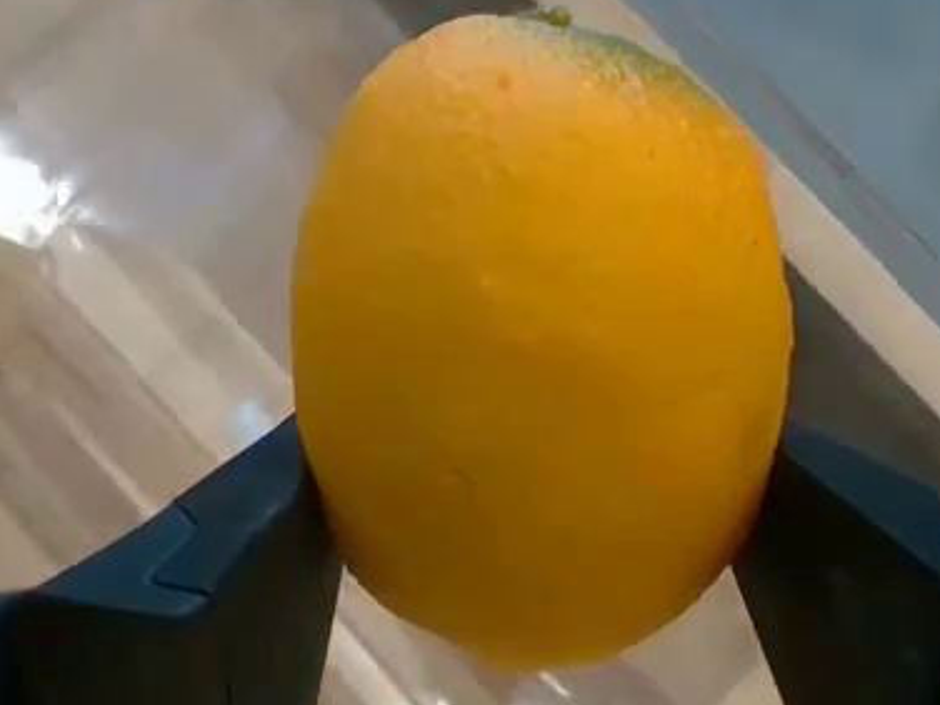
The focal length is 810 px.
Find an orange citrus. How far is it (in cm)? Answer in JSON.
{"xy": [533, 333], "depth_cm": 7.3}
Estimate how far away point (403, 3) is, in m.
0.206
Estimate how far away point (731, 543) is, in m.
0.085
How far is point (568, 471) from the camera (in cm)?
7.5
